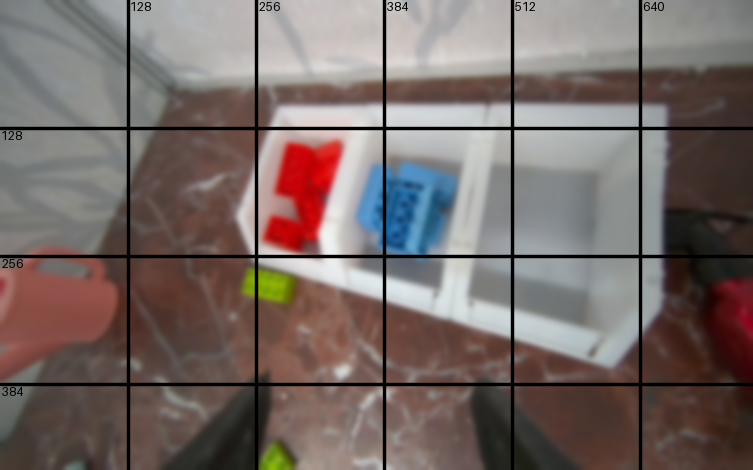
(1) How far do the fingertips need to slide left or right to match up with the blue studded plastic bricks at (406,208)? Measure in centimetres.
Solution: It's 4.5 cm right.
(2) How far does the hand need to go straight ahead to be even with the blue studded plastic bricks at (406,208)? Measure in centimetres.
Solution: The blue studded plastic bricks at (406,208) is 19.2 cm ahead.
